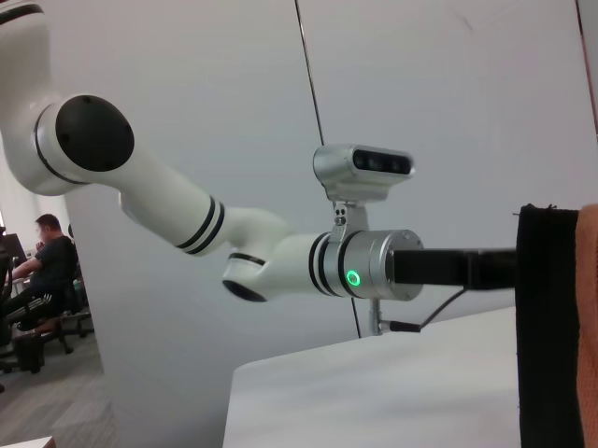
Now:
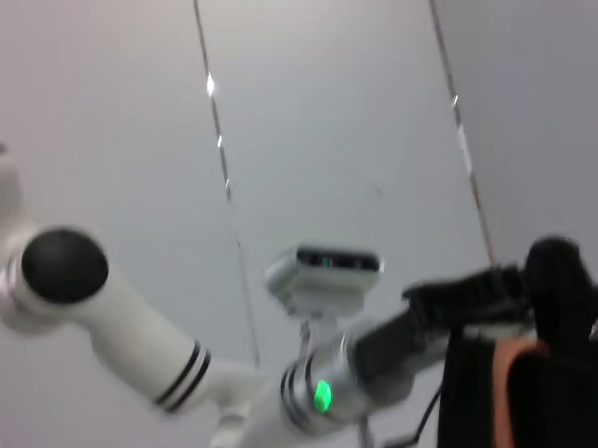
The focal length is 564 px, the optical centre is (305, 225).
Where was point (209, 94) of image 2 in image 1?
out of view
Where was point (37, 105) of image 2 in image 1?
out of view
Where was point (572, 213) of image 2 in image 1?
out of view
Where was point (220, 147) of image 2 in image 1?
out of view
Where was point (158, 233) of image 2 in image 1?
[230, 79]
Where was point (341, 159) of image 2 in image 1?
out of view
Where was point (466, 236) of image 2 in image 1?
[565, 74]
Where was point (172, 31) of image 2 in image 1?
out of view
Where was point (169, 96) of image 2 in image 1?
out of view
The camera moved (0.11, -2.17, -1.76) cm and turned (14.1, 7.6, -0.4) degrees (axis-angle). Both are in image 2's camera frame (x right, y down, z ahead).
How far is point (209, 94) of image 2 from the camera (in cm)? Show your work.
In image 1: out of view, so can't triangulate
Estimated depth ≈ 89.3 cm
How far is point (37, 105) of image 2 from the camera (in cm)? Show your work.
In image 1: out of view, so can't triangulate
Estimated depth ≈ 84.1 cm
